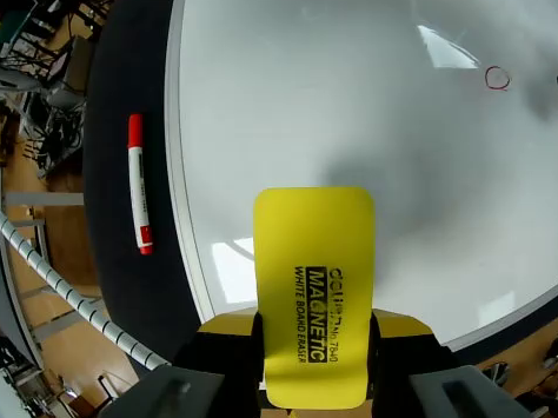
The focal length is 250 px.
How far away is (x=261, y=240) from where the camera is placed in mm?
95

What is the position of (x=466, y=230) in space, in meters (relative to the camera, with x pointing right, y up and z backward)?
(0.162, -0.020, -0.171)

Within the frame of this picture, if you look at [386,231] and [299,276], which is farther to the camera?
[386,231]

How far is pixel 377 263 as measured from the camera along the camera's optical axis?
0.612ft

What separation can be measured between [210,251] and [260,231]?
130 millimetres

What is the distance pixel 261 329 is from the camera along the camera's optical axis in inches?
3.63

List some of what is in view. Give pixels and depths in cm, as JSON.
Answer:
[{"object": "yellow eraser", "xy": [312, 258], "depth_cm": 9.4}]

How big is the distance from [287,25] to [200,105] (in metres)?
0.11

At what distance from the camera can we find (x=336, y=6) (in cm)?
18.3

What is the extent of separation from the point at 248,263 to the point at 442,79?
241 mm

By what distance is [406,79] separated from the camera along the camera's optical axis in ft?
0.57

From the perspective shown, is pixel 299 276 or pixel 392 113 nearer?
pixel 299 276

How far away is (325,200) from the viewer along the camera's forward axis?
3.74 inches

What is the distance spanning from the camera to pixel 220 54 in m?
0.20

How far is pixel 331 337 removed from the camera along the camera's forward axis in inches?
3.73

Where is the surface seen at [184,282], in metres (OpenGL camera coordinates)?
(-0.094, -0.070, -0.222)

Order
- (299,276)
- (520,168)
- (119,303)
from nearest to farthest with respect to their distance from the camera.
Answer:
(299,276), (520,168), (119,303)

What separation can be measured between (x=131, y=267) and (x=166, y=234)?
0.07 m
